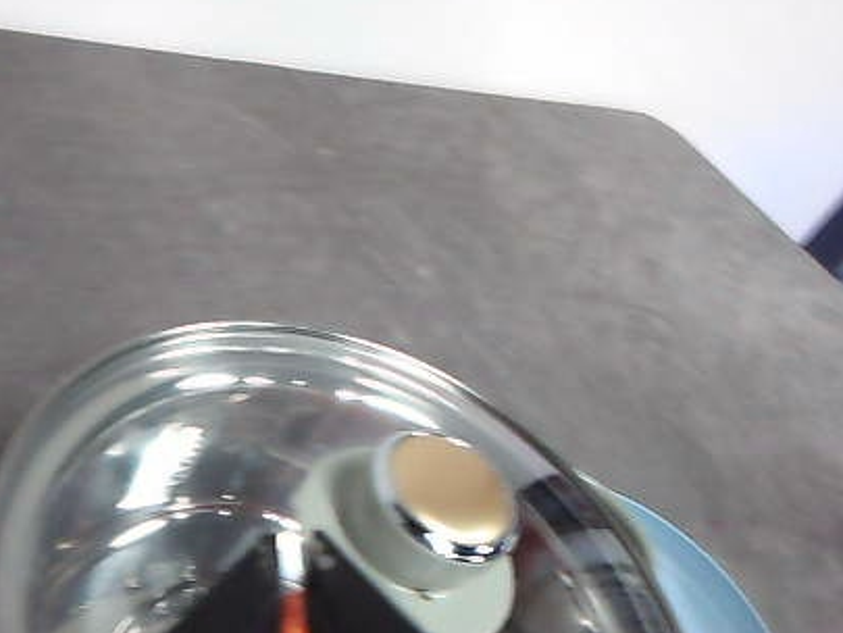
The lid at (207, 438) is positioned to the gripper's left.
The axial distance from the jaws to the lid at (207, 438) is 208mm.
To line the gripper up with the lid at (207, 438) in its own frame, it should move 33mm left and 76mm down.
